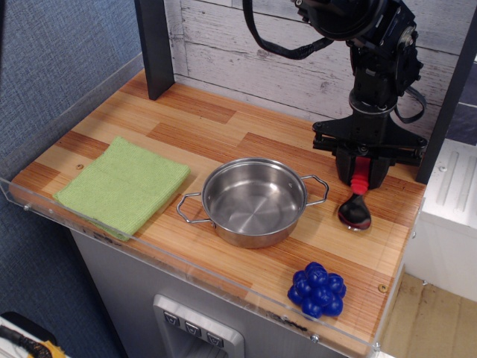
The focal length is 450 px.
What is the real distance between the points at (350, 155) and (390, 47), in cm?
13.6
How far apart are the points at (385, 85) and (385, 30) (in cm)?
5.9
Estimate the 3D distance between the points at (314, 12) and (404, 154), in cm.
20.5
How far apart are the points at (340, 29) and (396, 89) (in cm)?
11.1
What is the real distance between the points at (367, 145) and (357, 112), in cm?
4.3
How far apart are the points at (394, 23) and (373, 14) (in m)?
0.048
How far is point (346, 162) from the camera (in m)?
0.441
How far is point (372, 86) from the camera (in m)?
0.368
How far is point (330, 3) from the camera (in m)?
0.246
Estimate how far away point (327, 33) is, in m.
0.286
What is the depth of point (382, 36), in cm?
31.0
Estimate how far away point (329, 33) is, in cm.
28.0
